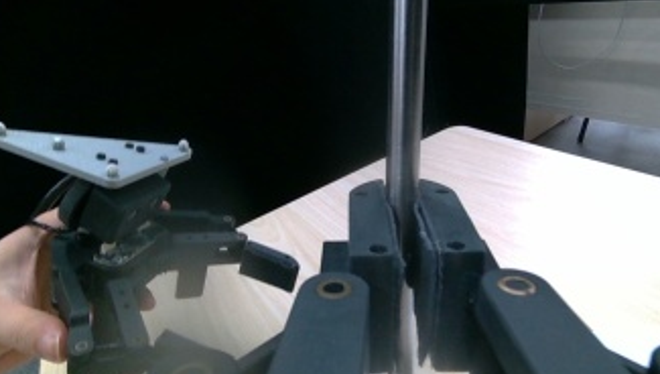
Operator: Camera distance of the point at (498, 202)? Give it in metres. Number only.
Robot: 0.47
Operator: Between the point at (53, 23) and the point at (594, 59), what's closest to the camera?
Robot: point at (53, 23)
Operator: how far away is the point at (472, 255) from the camera in this shot
Give it in metres. Number only.
Robot: 0.07
Operator: Can you measure the point at (498, 202) to the point at (594, 59)? Give it in metres. Number only.
Robot: 1.19
Operator: am i right that the point at (529, 255) is further from camera than the point at (41, 47)
Robot: No.
Operator: Has the point at (356, 70) got more than 3 meters of space between it and the camera?
Robot: No.
Operator: Using depth, how far is the point at (356, 70) from the point at (529, 255)? Give it in metres. Number only.
Robot: 1.06
Operator: Kindly provide the distance between the point at (41, 47) and the point at (472, 255). Give it in metres. Number only.
Robot: 1.14
